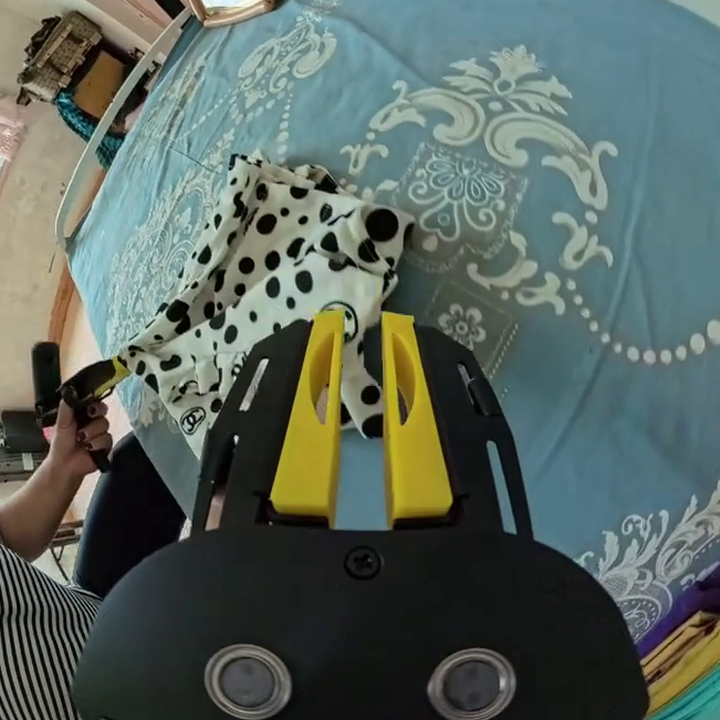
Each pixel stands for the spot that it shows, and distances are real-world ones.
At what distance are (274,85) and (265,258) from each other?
360 mm

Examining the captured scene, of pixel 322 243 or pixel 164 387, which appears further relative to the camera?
pixel 164 387

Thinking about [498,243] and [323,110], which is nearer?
[498,243]

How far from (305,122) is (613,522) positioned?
598mm

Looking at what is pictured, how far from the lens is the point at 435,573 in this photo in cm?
4.8

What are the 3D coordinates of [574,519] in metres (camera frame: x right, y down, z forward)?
(0.186, 0.145, 0.217)

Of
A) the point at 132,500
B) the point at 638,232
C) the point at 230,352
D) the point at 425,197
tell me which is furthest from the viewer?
the point at 132,500

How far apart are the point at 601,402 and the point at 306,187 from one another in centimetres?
37.5

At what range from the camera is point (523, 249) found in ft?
0.816

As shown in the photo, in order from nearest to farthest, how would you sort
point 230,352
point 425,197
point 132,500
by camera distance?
point 425,197 → point 230,352 → point 132,500

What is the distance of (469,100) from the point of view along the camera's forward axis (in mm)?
261

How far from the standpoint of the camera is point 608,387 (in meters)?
0.214

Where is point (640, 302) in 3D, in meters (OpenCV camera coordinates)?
(0.244, -0.043, 0.200)

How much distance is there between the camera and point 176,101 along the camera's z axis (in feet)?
1.873

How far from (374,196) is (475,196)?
0.111 m

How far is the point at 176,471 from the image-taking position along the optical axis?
436 millimetres

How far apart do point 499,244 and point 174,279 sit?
19.64 inches

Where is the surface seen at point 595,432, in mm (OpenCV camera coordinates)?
(198, 67, 216)

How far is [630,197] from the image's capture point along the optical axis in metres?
0.197

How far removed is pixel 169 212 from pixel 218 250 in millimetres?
270

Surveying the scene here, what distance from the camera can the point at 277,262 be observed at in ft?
1.140

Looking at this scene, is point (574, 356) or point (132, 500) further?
point (132, 500)

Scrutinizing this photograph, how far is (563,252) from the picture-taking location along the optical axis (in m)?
0.232
